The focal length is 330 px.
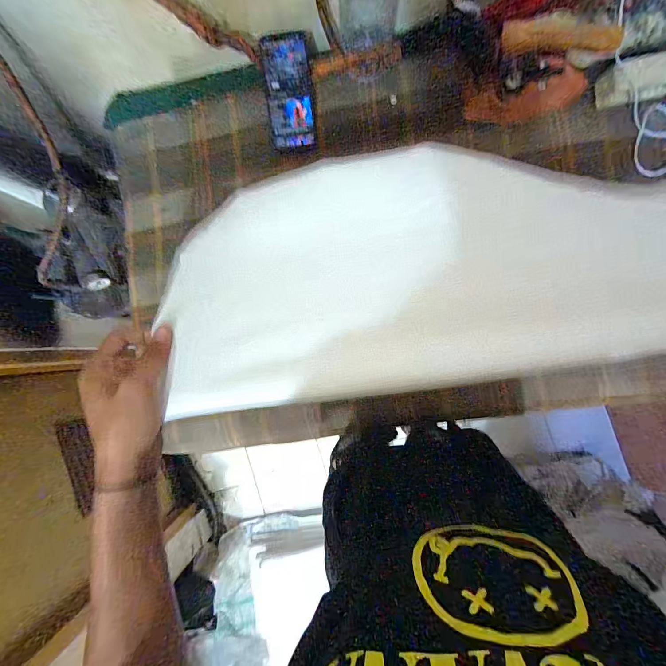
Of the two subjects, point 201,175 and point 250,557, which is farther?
point 250,557

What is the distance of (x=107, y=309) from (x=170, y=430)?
51.5 centimetres

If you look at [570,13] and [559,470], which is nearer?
[570,13]

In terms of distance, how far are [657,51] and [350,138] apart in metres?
0.506

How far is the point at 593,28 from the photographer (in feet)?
1.700

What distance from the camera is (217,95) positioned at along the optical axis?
1.942 feet

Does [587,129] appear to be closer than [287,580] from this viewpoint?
Yes

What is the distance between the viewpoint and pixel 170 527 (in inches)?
48.20

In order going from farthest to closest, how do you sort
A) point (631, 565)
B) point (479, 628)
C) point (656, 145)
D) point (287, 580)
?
point (287, 580)
point (631, 565)
point (656, 145)
point (479, 628)

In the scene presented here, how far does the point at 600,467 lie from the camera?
46.72 inches

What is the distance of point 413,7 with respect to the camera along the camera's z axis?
1.777ft

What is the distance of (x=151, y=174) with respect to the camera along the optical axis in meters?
0.610

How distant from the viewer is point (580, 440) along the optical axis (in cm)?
129.9

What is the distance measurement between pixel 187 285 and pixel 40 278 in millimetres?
699

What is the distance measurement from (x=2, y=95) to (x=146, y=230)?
49.6cm

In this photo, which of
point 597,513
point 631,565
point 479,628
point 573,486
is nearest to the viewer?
point 479,628

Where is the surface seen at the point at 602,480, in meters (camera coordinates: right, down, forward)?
(0.914, 0.501, 1.113)

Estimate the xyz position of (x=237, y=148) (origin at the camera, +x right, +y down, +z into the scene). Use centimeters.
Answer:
(-17.7, -34.2, 61.0)

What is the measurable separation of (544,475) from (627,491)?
24.3 cm

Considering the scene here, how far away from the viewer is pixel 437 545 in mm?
285

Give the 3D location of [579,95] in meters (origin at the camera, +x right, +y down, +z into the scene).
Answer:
(0.415, -0.399, 0.553)

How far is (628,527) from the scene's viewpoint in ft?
2.992

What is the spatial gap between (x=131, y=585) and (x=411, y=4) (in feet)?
2.797
